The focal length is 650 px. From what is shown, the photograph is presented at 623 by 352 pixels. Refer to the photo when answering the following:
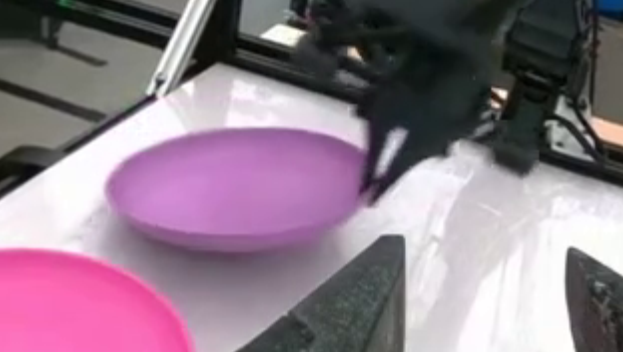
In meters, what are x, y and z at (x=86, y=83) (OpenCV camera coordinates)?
(-0.845, -0.360, 2.620)

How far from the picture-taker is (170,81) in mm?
683

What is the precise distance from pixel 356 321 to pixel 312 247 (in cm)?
42.8

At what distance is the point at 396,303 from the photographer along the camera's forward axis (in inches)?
3.48

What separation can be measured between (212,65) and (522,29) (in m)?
0.346

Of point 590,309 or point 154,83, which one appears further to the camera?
point 154,83

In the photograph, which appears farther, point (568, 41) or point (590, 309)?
point (568, 41)

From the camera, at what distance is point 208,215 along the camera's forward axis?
1.653ft

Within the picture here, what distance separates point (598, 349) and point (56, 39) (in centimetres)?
310.4

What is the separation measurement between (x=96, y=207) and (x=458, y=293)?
0.900 feet

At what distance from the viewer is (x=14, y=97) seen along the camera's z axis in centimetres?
246.1

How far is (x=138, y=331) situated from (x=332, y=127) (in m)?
0.329

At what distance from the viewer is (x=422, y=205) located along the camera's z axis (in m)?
0.569

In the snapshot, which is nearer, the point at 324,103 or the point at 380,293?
the point at 380,293

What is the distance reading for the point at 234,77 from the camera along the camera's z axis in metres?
0.733

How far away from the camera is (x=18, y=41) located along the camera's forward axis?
9.431ft

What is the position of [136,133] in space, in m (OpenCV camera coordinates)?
(-0.151, -0.039, 0.601)

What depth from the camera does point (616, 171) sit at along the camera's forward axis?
25.54 inches

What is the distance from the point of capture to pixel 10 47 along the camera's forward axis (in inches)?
110.48

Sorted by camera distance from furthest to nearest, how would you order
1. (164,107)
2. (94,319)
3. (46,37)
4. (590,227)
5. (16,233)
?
(46,37) → (164,107) → (590,227) → (16,233) → (94,319)

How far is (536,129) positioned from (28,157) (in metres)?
0.479

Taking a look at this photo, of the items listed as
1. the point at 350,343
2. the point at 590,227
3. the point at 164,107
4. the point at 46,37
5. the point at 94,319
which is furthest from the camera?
the point at 46,37

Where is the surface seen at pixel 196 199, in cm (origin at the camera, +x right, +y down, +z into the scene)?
(-8.5, 1.7, 51.5)
